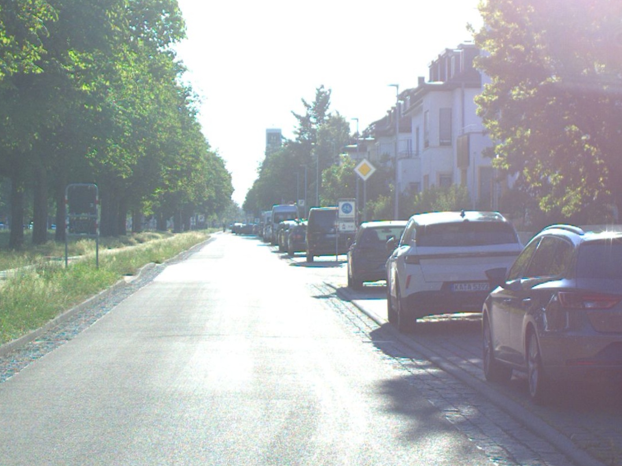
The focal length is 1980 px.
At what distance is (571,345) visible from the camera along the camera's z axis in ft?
49.6

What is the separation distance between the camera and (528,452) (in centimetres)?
1287

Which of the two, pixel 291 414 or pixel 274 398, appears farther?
pixel 274 398

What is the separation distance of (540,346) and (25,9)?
20.6 m

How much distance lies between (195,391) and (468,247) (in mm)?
10555

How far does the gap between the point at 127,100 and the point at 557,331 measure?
60.7 meters

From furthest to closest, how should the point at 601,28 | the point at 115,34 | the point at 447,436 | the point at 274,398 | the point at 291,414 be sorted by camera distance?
the point at 115,34 > the point at 601,28 > the point at 274,398 > the point at 291,414 > the point at 447,436

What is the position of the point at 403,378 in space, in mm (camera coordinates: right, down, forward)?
(852, 1341, 18349)

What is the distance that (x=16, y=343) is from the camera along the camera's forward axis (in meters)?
22.8

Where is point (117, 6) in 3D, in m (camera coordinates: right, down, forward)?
(-5.43, -6.30, 55.47)

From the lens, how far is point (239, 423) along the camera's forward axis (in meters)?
14.0

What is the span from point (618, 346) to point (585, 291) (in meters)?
0.50

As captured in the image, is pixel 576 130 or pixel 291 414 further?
pixel 576 130

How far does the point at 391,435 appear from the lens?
13.4 m

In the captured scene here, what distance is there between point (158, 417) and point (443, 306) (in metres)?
12.4

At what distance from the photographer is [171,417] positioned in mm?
14379

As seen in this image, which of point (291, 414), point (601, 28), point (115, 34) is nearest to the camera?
point (291, 414)

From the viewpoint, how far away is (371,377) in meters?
18.5

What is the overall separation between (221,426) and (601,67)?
90.0 ft

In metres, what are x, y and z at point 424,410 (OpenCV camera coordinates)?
(0.88, 1.37, 15.35)

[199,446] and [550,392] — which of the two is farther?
[550,392]

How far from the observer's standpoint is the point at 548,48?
40.8 metres

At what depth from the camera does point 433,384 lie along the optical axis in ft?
58.7
